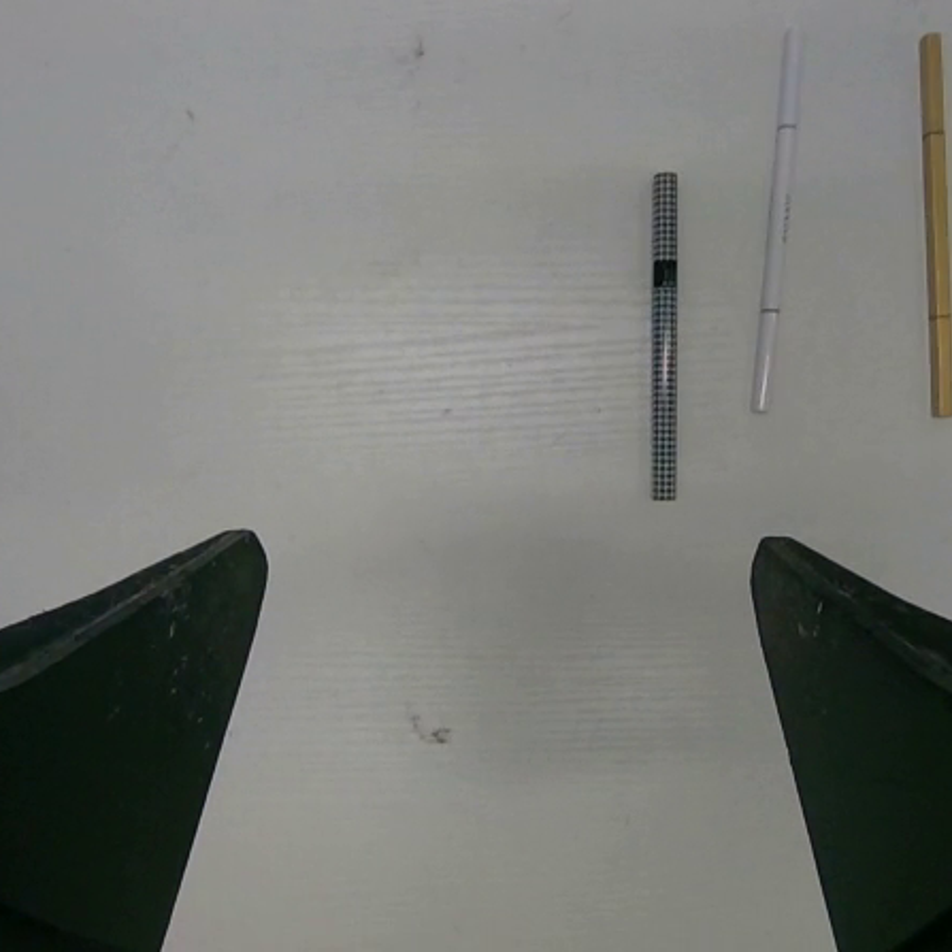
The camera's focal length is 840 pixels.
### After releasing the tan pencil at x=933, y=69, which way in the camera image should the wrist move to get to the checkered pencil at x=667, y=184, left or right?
left

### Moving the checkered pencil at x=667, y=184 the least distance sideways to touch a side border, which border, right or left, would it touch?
right

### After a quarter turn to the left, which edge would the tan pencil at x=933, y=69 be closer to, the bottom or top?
top

